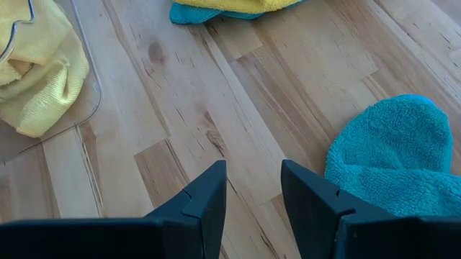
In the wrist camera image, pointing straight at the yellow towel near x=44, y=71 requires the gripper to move up.
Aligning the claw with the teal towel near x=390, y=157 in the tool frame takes 13 centimetres right and 4 centimetres down.
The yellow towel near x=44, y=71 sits 25 centimetres from the camera.
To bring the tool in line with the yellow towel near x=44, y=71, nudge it left.
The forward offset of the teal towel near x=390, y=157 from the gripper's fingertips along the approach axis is 9 centimetres.
